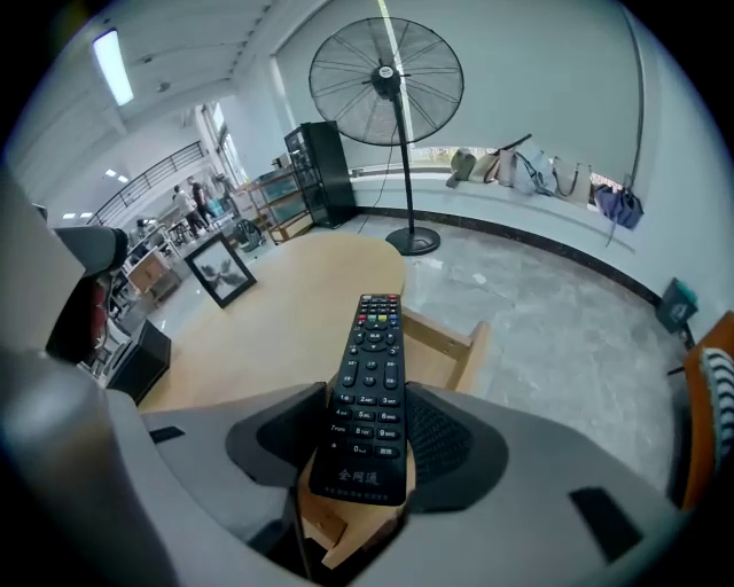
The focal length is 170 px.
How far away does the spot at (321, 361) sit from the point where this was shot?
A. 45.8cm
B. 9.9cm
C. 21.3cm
C
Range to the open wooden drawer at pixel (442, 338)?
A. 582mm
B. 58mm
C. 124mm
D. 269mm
D
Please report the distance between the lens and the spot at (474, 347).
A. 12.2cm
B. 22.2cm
B
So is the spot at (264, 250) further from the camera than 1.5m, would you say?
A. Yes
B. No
A
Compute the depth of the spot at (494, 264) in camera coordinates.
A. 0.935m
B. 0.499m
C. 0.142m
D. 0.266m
A
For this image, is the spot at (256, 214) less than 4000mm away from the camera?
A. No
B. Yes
B
